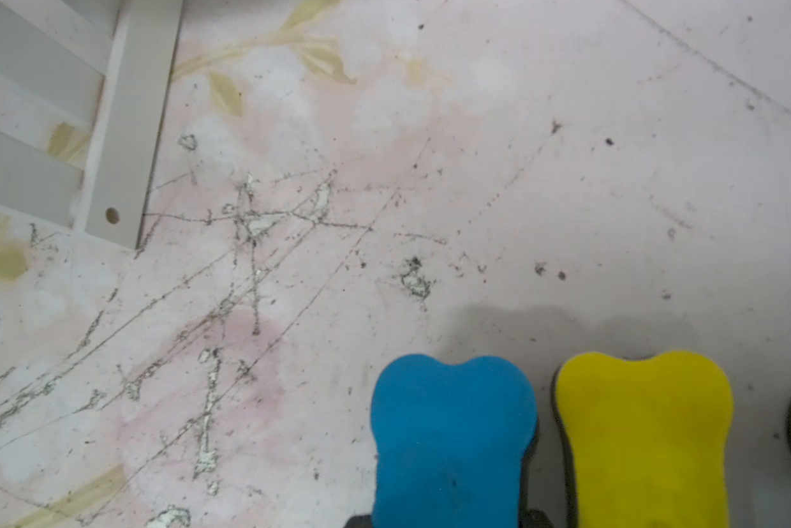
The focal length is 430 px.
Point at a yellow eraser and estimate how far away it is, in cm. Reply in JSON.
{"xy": [646, 480], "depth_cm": 9.2}
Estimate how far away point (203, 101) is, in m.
0.173
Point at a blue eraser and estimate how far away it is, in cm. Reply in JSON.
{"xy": [448, 447], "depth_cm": 9.2}
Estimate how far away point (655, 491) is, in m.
0.091
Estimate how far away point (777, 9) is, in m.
0.125
